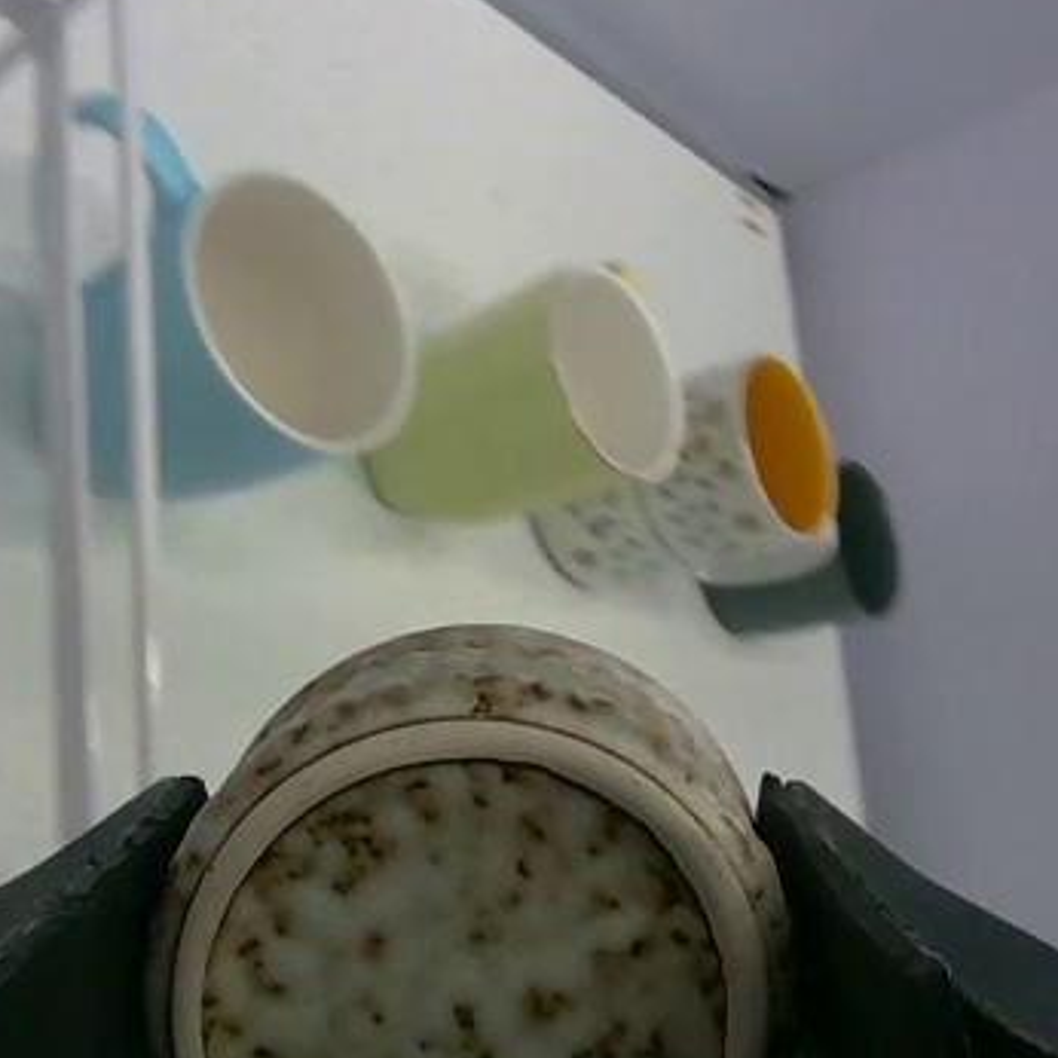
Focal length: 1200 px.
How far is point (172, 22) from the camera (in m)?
0.45
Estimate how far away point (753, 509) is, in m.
0.51
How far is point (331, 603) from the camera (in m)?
0.46
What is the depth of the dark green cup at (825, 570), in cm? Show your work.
Physical span ≈ 10.5 cm
Endpoints: (751, 635), (887, 517)
Apparent span = √((887 - 751)² + (635 - 517)²) = 180 px
Depth = focal length · physical span / apparent span = 1200 · 10.5 / 180 = 70.0 cm
